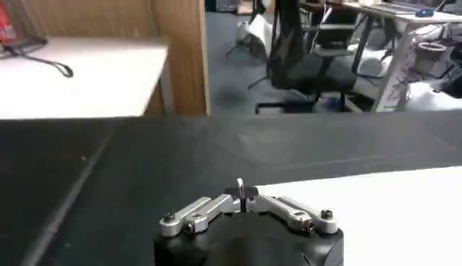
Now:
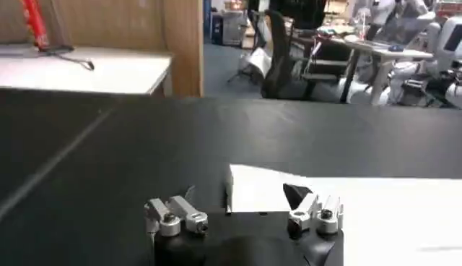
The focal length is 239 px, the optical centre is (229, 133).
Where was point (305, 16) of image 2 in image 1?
out of view
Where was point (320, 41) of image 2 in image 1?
[330, 6]
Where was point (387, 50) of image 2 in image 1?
[414, 16]
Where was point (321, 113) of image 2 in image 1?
[380, 133]
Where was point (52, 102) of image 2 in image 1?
[16, 144]
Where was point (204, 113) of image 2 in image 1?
[227, 148]
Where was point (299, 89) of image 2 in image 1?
[312, 68]
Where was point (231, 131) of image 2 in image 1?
[271, 183]
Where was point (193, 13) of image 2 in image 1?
out of view
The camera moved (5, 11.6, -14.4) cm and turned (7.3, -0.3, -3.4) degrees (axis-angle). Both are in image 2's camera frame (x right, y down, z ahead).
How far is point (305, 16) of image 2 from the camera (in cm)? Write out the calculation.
Match in image 1: out of view, so can't triangulate
Depth by eye: about 224.9 cm
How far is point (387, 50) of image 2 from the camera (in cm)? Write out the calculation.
Match in image 1: (414, 16)
Lens distortion: small
Corrected for the turn = (414, 16) rotated by (-7.3, 0.3, 3.4) degrees = (412, 62)
Disparity in x = 412 - 387 = 25 px
Pixels from centre = 412 - 229 = 183 px
Depth = (focal length * move right - pixels from centre * move ahead) / disparity = (239 * 5 - 183 * (-14.4)) / 25 = (1195 - (-2635.2)) / 25 = 3830.2 / 25 = 153.2 cm
